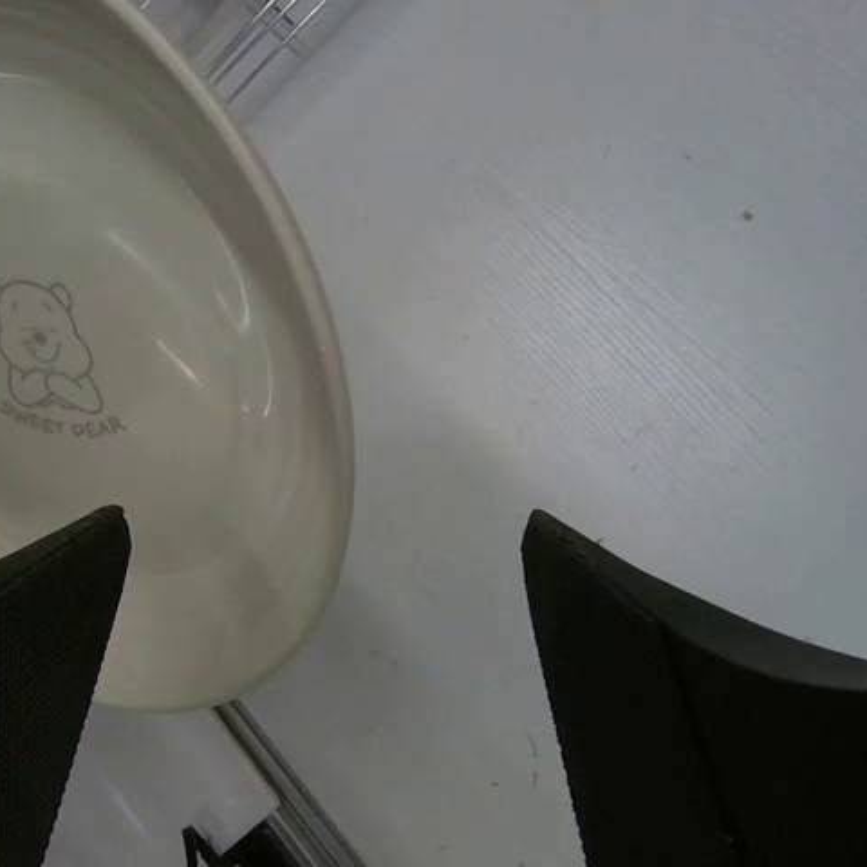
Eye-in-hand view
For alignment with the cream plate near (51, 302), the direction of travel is left.
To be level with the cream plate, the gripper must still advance 5.6 centimeters.
